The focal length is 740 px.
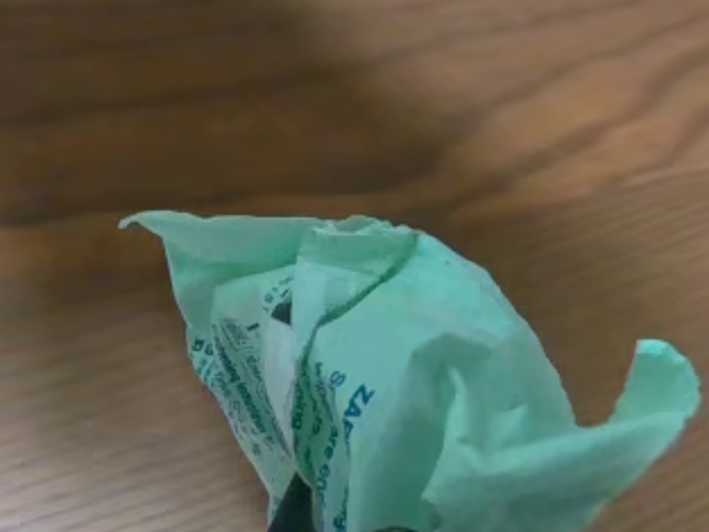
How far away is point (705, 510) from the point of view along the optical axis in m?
0.255

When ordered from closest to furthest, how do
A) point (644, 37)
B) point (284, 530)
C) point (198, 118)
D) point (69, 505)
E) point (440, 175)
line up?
point (284, 530) → point (69, 505) → point (198, 118) → point (440, 175) → point (644, 37)

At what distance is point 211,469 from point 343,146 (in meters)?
0.099

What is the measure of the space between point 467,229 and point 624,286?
66mm

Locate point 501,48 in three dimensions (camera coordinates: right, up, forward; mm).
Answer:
(51, 75, 249)

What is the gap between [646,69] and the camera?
0.903 ft

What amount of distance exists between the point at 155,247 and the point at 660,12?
0.216 meters

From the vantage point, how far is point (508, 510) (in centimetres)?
7.0

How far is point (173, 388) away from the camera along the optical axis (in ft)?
0.624

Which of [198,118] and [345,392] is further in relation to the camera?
[198,118]

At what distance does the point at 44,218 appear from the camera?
0.185 metres

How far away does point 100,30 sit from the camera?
0.647 ft

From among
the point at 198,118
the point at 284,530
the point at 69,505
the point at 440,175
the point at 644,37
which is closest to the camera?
the point at 284,530

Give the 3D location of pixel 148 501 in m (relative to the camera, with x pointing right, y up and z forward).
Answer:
(-0.051, -0.058, 0.184)

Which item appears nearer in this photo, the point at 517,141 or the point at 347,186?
the point at 347,186

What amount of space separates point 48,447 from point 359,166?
11.3 cm

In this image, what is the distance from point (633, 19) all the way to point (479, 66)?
0.077 metres

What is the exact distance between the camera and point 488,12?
24.9 cm

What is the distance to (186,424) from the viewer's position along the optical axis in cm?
19.0

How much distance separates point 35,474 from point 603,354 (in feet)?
0.578

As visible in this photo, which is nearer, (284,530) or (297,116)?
(284,530)

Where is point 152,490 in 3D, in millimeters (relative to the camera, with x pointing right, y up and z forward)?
(-50, -56, 185)

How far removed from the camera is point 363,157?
0.222 metres
